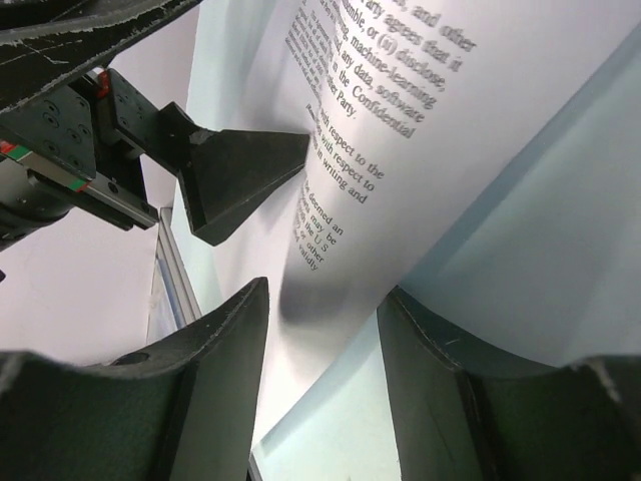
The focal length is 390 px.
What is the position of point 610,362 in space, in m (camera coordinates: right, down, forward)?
(0.025, 0.010, 0.033)

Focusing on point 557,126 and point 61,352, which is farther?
point 61,352

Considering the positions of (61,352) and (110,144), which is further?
(61,352)

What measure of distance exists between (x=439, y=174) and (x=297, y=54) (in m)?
0.123

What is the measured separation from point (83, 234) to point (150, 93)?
0.203 meters

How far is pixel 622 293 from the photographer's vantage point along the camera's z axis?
0.079 metres

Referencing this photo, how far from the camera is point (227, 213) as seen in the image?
7.96 inches

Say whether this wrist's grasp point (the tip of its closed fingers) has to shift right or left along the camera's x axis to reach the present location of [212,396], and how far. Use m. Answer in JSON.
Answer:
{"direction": "left", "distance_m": 0.021}

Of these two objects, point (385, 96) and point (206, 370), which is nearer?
point (206, 370)

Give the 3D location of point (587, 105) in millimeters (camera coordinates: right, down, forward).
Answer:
(57, -30, 84)

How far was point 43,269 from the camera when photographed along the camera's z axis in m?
0.493

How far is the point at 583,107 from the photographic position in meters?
0.085

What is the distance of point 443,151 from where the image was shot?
0.113m

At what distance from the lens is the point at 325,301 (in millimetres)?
164

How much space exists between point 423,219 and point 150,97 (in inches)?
15.83

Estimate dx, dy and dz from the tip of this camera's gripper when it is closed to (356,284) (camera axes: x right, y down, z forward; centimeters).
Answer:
(1.3, -0.1, 0.1)

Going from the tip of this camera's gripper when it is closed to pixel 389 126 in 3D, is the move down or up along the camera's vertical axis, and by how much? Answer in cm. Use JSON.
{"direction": "up", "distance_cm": 5.2}

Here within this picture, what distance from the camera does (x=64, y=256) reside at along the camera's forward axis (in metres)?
0.495

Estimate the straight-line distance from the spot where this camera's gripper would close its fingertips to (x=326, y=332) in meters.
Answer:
0.031

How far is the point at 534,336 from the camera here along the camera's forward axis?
0.316 feet

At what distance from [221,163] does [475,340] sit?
159mm

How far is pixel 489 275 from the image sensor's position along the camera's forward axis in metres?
0.106

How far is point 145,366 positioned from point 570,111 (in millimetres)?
102

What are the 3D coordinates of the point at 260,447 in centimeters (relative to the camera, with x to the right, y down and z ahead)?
(-4.1, 13.1, 25.0)

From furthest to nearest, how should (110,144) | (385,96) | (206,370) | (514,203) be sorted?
1. (110,144)
2. (385,96)
3. (514,203)
4. (206,370)

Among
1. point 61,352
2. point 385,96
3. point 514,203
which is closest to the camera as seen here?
point 514,203
